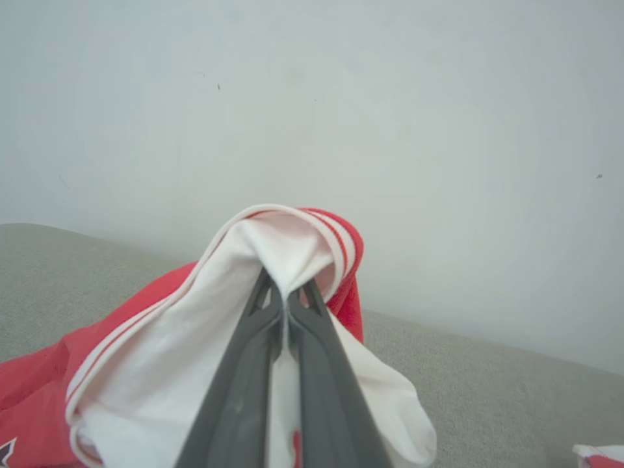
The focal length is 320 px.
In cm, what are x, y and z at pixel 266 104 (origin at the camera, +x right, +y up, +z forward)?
(-7.1, 20.3, 50.9)

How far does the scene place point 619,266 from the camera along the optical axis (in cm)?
45.2

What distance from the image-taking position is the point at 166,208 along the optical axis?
62.6 centimetres

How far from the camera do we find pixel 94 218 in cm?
68.8

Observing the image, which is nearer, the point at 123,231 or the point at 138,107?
the point at 138,107

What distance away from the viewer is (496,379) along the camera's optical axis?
0.330m

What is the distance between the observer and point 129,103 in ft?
1.874

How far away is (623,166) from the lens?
1.359 ft

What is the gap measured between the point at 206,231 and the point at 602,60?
2.080 feet

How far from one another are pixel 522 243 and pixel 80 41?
32.24 inches

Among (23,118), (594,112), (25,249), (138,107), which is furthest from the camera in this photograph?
(23,118)

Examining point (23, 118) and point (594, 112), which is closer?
point (594, 112)

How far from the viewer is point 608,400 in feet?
1.085

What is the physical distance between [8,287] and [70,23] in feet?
1.584

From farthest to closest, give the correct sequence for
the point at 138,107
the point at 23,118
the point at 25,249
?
the point at 23,118 > the point at 138,107 > the point at 25,249

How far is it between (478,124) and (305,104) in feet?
0.807

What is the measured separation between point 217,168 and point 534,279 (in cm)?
55.1

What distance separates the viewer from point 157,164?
1.961ft

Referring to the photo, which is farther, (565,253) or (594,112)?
(565,253)

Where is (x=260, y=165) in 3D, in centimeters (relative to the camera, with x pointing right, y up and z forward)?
(-8.7, 11.7, 54.4)

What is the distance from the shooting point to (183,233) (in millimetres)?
636

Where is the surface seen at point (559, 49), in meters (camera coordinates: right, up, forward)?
(0.299, 0.223, 0.394)

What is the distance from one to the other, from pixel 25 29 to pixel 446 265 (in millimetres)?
888
